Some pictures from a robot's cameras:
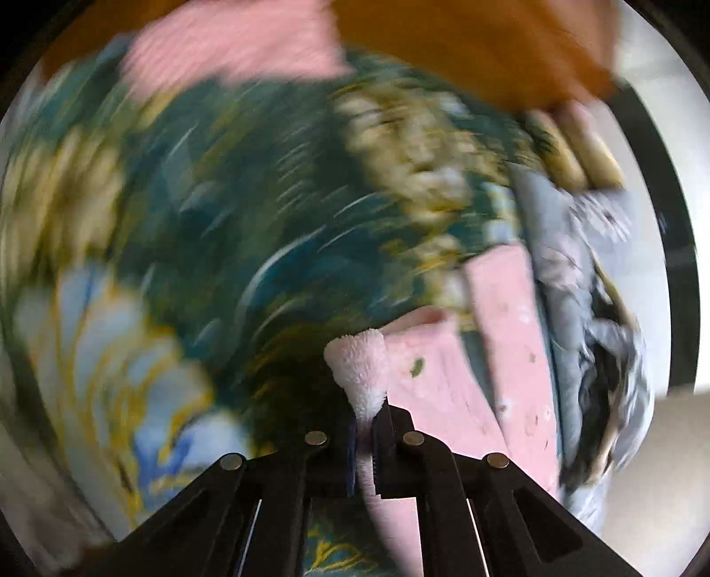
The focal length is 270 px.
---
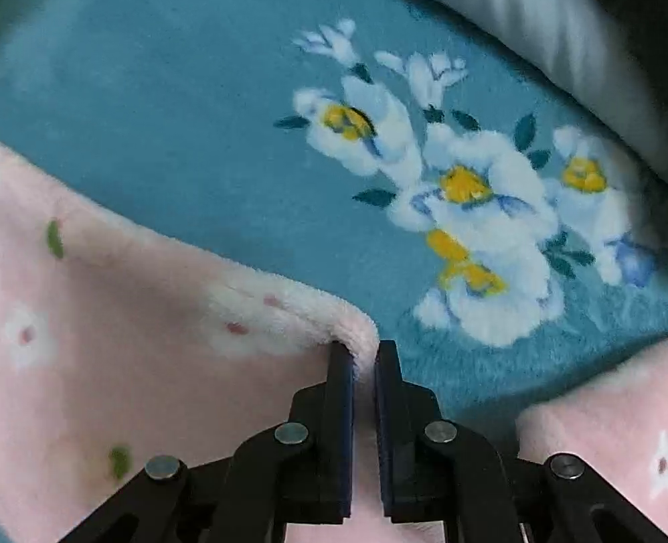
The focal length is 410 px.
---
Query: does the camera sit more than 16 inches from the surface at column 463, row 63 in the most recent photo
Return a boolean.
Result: false
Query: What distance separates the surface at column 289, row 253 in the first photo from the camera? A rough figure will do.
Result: 6 inches
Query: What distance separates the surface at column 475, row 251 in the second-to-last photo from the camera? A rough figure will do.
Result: 12 inches
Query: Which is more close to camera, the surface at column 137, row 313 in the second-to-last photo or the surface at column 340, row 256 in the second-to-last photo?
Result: the surface at column 137, row 313 in the second-to-last photo
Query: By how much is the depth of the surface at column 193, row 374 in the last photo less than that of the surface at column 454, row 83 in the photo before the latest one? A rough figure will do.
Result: 10 inches
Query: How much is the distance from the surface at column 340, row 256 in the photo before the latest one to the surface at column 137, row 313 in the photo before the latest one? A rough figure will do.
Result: 5 inches
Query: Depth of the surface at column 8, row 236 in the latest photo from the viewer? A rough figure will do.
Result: 6 inches
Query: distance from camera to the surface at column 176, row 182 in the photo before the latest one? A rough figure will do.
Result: 5 inches
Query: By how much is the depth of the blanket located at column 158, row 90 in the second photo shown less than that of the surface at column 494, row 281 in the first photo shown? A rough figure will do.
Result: 4 inches
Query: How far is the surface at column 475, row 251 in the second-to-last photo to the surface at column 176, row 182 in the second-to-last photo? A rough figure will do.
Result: 12 inches
